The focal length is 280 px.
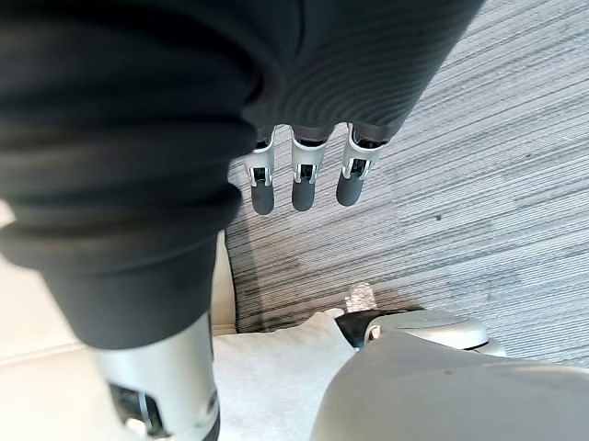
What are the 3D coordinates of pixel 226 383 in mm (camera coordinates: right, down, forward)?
(-80, 200, 367)

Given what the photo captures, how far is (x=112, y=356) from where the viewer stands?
0.06 metres

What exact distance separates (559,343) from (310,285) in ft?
1.42

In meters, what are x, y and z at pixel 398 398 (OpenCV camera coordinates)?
(0.061, 0.092, 0.153)

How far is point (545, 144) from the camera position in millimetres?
492

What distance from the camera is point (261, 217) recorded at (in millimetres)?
701

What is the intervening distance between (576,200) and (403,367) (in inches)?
20.53

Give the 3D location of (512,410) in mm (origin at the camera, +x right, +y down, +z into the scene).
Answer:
(105, 84, 128)

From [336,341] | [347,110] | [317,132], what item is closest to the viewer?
[347,110]

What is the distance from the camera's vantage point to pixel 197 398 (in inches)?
2.86

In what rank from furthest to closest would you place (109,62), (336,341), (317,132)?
(336,341)
(317,132)
(109,62)

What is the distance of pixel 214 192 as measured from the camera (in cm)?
5.8

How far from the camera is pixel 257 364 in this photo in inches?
15.65

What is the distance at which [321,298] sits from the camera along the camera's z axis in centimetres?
60.6

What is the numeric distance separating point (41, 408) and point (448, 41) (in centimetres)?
47.8

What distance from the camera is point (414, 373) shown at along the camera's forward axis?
0.17 metres

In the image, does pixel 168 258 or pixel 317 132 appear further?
pixel 317 132

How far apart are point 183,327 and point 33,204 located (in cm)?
3.7

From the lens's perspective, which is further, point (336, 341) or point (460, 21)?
point (336, 341)

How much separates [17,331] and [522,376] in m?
0.51

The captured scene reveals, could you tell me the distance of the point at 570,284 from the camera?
0.45 m
